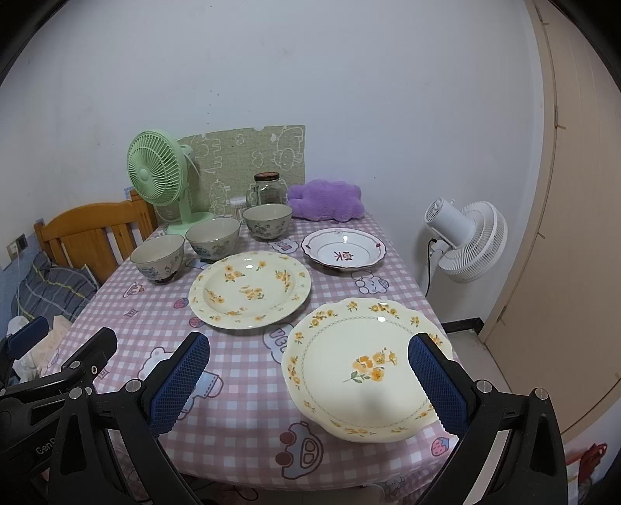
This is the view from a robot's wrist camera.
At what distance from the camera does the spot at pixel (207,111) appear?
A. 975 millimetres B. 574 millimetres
B

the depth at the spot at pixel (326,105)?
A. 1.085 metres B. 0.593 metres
B

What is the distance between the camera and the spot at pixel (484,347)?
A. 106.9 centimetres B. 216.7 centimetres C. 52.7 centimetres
A

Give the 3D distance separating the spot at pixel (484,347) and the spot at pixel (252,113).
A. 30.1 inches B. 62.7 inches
B

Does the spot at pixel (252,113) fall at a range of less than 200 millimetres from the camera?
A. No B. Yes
A

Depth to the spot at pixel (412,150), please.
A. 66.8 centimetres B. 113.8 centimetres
A

